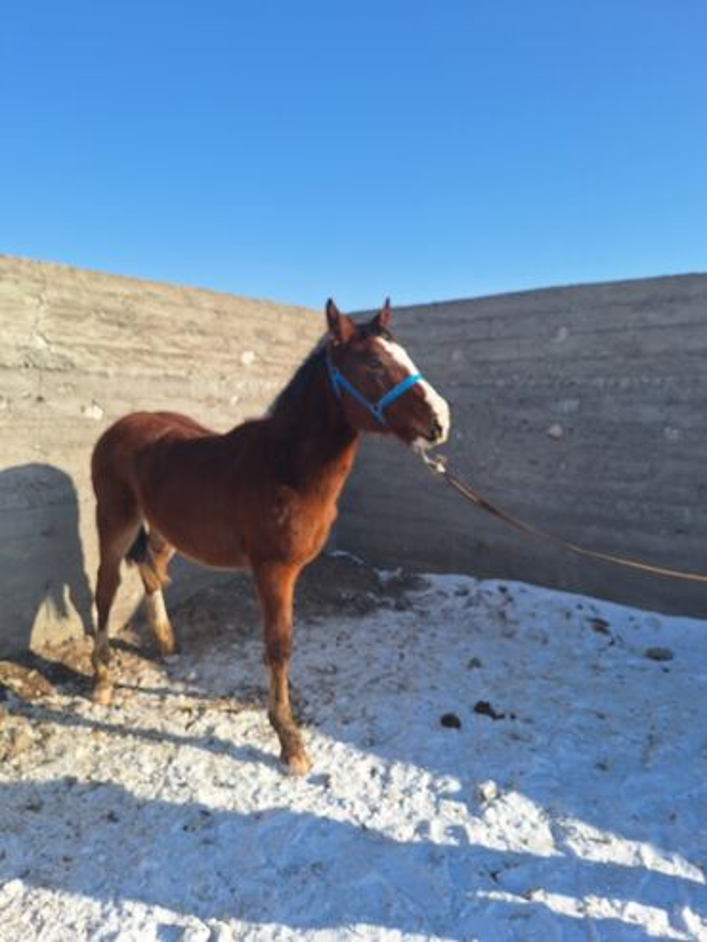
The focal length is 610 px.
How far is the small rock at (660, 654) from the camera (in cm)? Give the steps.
Opposite edges: (644, 653), (673, 655)
True span ≈ 22.1 cm
Apparent span = √((673 − 644)² + (655 − 653)²) = 29 px
Distance = focal length × true span ÷ apparent span = 610 × 22.1 ÷ 29 = 464.9 cm
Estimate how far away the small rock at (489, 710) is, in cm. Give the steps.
Opposite edges: (473, 705), (505, 716)
True span ≈ 20.8 cm
Apparent span = √((505 − 473)² + (716 − 705)²) = 34 px
Distance = focal length × true span ÷ apparent span = 610 × 20.8 ÷ 34 = 373.2 cm
